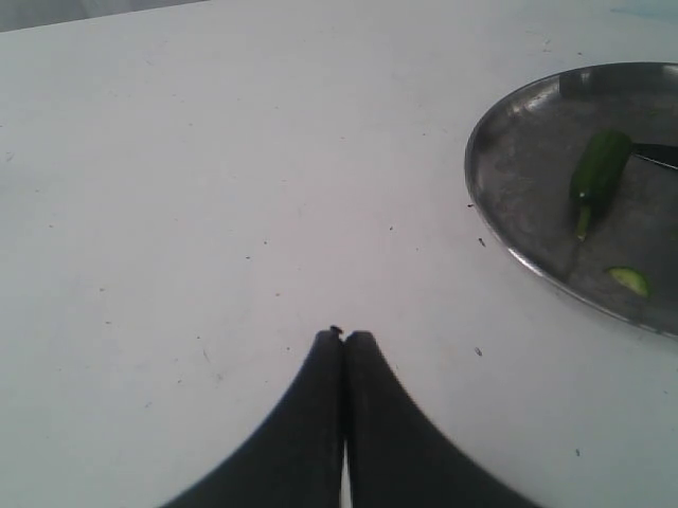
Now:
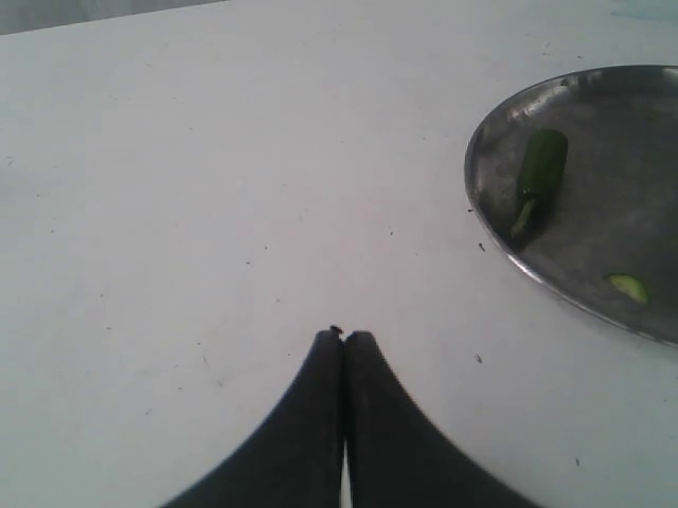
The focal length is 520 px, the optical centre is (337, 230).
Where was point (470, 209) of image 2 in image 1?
[471, 204]
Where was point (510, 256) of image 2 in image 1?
[510, 250]
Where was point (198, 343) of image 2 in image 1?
[197, 337]
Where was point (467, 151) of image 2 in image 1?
[467, 147]
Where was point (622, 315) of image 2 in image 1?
[622, 309]
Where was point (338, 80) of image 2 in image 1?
[337, 77]
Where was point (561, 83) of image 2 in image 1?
[559, 80]
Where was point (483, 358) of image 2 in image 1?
[483, 351]
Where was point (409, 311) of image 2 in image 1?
[409, 305]
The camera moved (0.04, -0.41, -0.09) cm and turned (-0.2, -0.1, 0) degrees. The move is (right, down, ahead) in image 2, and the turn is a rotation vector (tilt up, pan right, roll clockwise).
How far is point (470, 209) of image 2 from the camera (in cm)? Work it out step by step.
Same point in image 1: (471, 204)
Lens distortion: small
Without the rotation = (471, 204) rotated by (0.2, 0.1, 0) degrees = (472, 202)
Shift in y = 202 - 209 = -7 px, too small to triangulate
Depth by eye: about 33.3 cm
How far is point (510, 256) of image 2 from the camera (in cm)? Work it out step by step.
Same point in image 1: (510, 250)
Lens distortion: small
Without the rotation = (510, 250) rotated by (0.2, 0.1, 0) degrees = (511, 248)
Shift in y = 248 - 256 = -8 px, too small to triangulate
Depth by eye: about 28.7 cm
